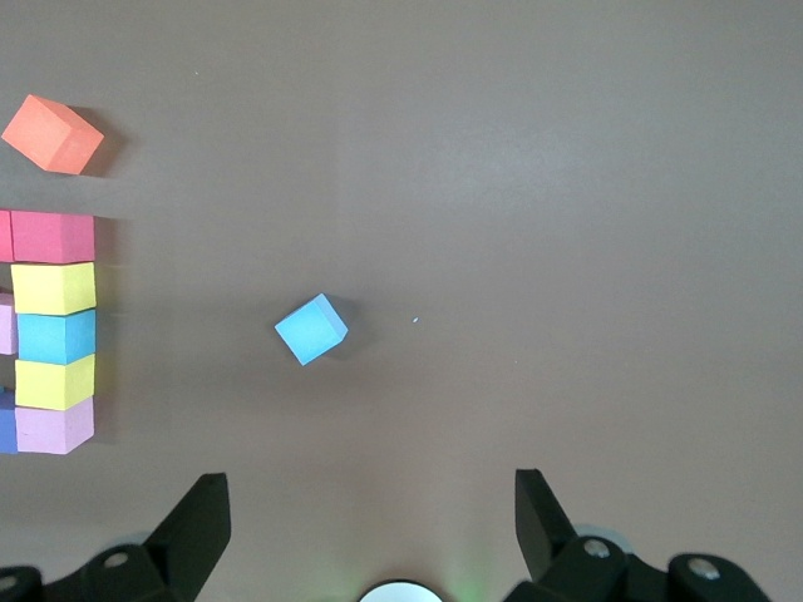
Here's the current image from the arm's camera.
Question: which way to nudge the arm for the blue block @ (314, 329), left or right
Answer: left

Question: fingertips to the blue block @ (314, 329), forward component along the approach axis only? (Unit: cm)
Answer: 42.4cm

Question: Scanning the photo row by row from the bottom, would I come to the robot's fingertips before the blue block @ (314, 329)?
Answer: yes

